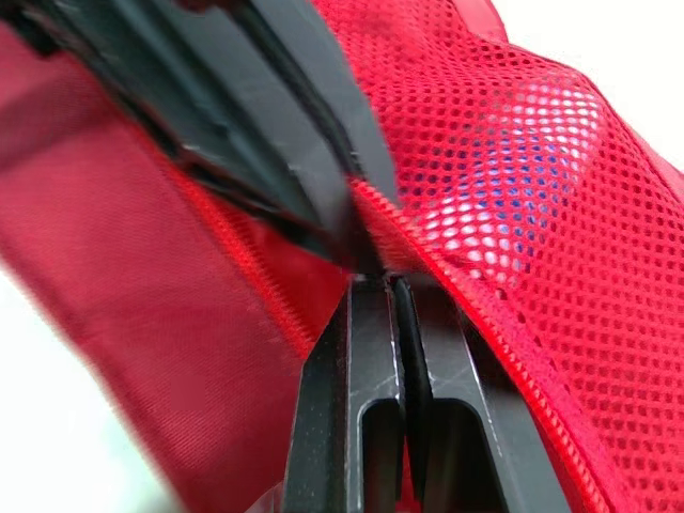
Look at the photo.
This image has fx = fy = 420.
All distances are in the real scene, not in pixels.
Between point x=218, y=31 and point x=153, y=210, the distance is 5.0 cm.
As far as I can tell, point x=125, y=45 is 6.1 cm from the camera.
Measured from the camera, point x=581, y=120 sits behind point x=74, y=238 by 2.5 cm.
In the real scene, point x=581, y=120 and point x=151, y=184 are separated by 11.5 cm, point to point.
